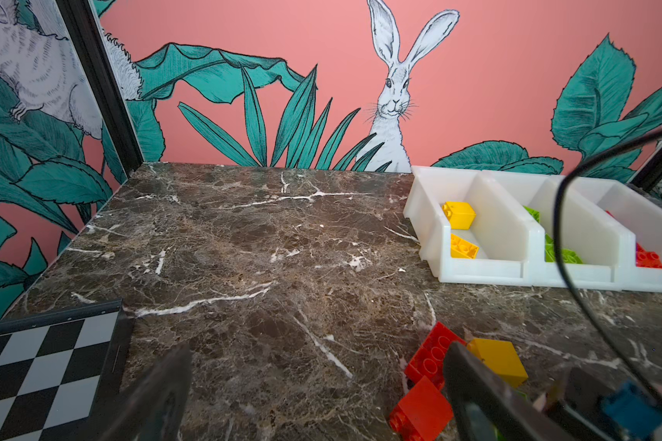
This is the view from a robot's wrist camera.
the chessboard at (x=32, y=378) in-plane gripper correction: left by 222 mm; down by 114 mm
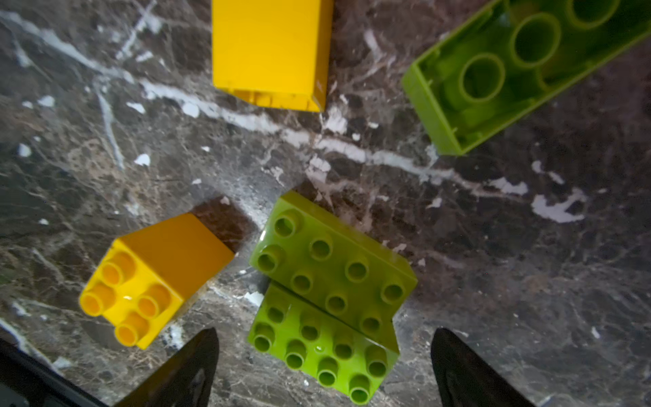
the yellow square brick at (x=148, y=278) in-plane gripper correction: left by 63 mm; up by 30 mm
